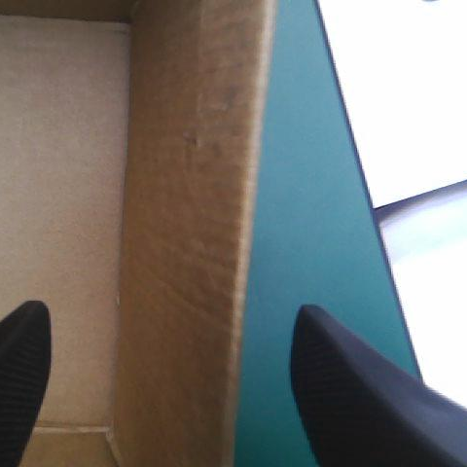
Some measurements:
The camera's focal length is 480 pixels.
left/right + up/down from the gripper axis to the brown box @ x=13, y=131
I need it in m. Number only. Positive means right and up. (-0.067, 0.032)
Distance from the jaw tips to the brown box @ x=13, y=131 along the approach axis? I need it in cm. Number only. 10.2
